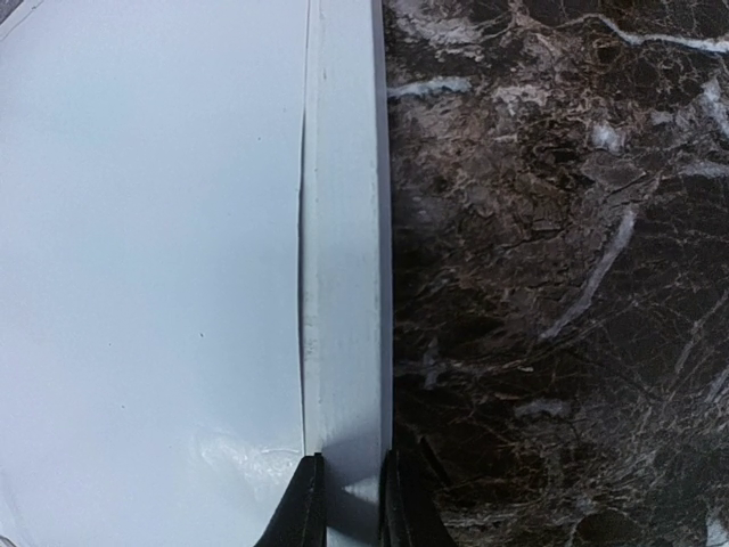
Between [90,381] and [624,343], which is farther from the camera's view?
[90,381]

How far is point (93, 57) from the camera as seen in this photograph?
0.437 feet

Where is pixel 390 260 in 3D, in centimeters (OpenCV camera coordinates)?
(0.9, -0.3, 9.5)

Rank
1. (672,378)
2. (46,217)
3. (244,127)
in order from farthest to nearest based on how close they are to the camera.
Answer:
(46,217) → (244,127) → (672,378)

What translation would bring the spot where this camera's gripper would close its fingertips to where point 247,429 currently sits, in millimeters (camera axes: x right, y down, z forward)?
(-33, -5, 15)

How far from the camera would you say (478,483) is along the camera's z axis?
0.09 metres

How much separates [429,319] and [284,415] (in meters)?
0.05

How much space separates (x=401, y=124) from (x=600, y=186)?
5.5 cm

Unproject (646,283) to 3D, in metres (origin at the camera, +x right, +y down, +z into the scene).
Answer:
(0.074, 0.002, 0.080)

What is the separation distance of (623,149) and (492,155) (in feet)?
0.12

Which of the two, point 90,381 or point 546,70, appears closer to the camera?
point 546,70

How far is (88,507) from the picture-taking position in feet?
0.45

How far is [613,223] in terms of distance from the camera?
0.272 ft

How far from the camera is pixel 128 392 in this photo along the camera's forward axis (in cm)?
12.4

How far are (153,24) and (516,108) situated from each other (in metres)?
0.15

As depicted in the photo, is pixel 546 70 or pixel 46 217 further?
pixel 46 217

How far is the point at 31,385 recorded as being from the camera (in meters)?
0.14

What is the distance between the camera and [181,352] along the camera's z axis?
116mm

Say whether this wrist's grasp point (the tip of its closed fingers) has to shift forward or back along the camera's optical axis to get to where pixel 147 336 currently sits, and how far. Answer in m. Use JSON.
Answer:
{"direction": "forward", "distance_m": 0.027}

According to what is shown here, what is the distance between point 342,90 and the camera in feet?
0.32

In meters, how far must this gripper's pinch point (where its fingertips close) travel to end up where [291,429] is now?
0.02

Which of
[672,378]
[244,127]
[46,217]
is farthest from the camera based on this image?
[46,217]

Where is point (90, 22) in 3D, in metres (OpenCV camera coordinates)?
(-0.131, -0.125, 0.135)

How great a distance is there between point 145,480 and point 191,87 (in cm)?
14.9

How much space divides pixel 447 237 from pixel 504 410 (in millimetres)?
47

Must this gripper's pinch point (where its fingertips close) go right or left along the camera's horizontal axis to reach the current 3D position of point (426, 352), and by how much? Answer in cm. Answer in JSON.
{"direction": "right", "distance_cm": 1.8}

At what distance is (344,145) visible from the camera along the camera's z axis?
96 mm
